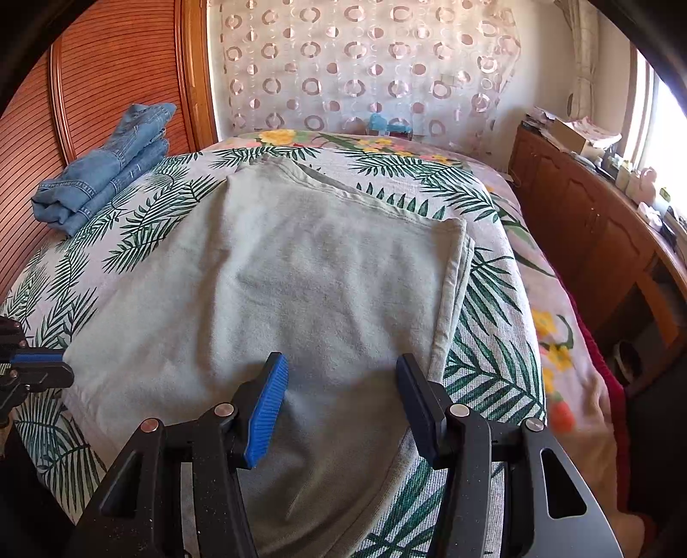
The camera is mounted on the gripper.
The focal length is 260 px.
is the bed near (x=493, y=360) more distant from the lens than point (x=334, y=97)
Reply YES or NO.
NO.
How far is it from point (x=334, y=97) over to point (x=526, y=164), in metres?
1.389 metres.
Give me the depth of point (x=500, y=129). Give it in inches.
55.2 inches.
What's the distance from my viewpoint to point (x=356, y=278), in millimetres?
156 millimetres.
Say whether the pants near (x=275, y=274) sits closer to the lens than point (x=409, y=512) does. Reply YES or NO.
NO.
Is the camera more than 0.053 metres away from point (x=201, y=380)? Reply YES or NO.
YES.
